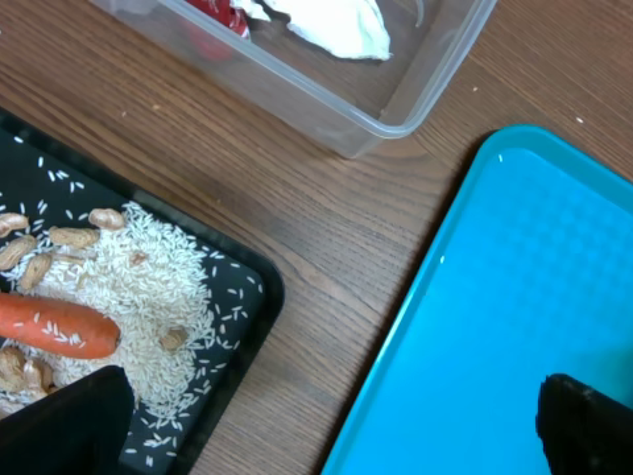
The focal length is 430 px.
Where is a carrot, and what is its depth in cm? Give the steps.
Pixel: (1, 314)
Edges: (9, 336), (20, 295)
Span in pixels = sqrt((20 - 9)^2 + (336 - 295)^2) = 42 px
Actual span ≈ 2.4 cm
Distance from the camera = focal length * actual span / span in pixels = 430 * 2.4 / 42 = 24.6 cm
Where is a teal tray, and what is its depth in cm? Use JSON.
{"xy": [576, 284], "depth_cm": 35.1}
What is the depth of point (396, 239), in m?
0.33
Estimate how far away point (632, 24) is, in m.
0.39
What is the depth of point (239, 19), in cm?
28.9
